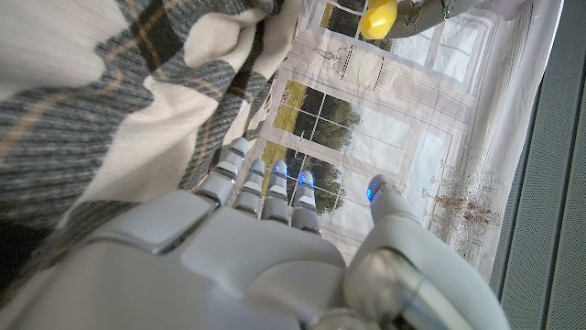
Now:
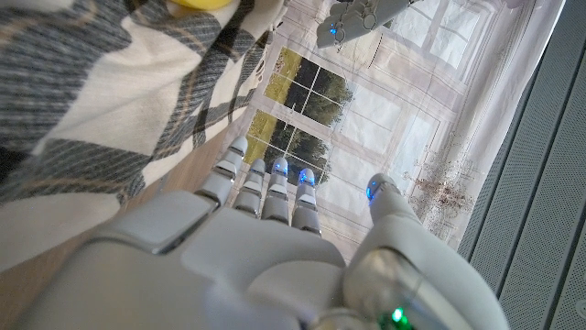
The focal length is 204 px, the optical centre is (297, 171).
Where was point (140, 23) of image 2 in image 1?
[160, 79]
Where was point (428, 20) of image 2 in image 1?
[427, 40]
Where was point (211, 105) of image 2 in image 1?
[224, 143]
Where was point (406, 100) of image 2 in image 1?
[414, 117]
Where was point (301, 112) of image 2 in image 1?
[310, 139]
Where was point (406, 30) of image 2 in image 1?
[407, 51]
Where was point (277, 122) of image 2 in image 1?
[287, 151]
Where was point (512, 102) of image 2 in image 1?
[525, 108]
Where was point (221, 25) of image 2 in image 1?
[235, 70]
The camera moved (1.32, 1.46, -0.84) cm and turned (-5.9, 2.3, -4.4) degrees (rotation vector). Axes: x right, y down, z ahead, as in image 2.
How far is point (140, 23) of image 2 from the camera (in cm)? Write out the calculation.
Match in image 1: (160, 79)
Lens distortion: small, but non-square pixels can throw off triangulation
Depth by eye: about 16.4 cm
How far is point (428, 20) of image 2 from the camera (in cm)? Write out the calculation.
Match in image 1: (427, 40)
Lens distortion: small, but non-square pixels can throw off triangulation
Depth by eye: about 65.1 cm
